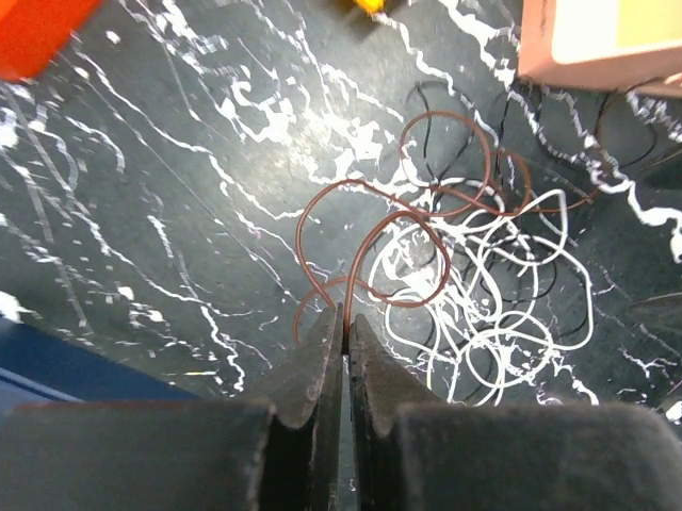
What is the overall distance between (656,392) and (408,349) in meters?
0.184

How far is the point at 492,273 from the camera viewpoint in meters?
0.296

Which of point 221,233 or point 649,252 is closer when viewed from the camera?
point 221,233

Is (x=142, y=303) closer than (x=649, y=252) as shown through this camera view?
Yes

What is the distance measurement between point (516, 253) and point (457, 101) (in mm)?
104

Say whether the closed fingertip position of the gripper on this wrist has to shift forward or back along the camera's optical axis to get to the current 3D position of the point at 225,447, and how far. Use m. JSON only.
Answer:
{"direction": "back", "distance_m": 0.117}

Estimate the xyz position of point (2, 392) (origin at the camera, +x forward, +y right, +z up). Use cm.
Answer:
(27.4, -20.0, -8.1)

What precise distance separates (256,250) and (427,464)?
25.8 centimetres

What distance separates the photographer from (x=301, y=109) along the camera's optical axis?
27.6 cm

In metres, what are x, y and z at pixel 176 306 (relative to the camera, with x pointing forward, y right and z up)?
(0.282, -0.100, -0.031)

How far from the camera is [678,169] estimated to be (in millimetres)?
205

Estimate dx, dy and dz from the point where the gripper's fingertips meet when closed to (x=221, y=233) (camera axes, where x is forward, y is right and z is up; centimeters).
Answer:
(13.0, -7.3, 3.2)

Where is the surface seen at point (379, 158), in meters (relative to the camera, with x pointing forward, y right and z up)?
(0.282, 0.024, 0.060)

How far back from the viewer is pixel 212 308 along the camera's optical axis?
0.284 metres

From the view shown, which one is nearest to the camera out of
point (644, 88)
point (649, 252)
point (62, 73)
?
point (62, 73)

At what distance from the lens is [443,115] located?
0.283 meters

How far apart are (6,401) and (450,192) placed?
29.6 centimetres

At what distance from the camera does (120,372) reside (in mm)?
275

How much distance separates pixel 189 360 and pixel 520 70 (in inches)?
10.66

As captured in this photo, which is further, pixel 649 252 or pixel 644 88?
pixel 649 252

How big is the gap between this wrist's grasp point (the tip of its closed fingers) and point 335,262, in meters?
0.138

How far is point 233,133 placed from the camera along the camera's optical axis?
0.274 meters

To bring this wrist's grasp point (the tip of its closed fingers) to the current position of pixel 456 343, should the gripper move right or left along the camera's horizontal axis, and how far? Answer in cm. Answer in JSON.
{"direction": "right", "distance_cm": 7.4}

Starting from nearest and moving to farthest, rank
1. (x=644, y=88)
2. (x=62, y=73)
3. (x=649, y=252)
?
(x=62, y=73) → (x=644, y=88) → (x=649, y=252)

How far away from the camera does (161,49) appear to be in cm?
26.6

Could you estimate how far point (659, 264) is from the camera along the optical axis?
305 millimetres

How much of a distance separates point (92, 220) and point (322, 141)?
0.471 feet
